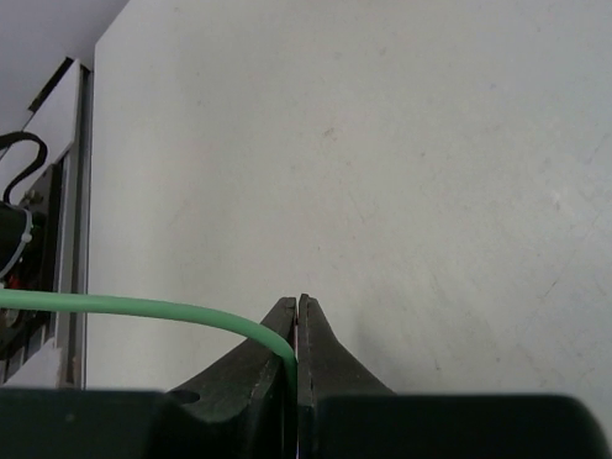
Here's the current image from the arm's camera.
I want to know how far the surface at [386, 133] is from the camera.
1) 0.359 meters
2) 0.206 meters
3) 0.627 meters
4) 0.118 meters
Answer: 2)
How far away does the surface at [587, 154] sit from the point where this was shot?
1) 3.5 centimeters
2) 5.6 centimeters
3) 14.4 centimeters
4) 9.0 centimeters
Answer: 3)
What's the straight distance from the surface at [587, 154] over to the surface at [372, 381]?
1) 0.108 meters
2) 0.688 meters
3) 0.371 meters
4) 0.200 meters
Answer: 1)
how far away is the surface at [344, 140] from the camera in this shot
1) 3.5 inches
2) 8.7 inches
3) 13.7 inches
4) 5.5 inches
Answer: 2)
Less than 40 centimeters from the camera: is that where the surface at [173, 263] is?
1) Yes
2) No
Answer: 1)
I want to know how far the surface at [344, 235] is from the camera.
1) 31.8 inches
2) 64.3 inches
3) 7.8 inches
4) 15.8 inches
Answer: 3)
